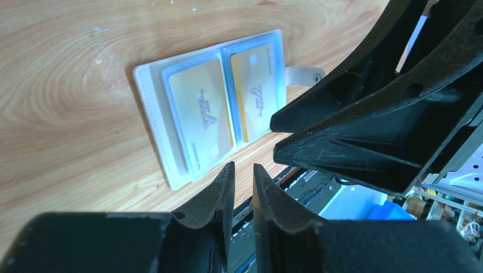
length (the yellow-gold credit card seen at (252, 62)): 8.6 centimeters.
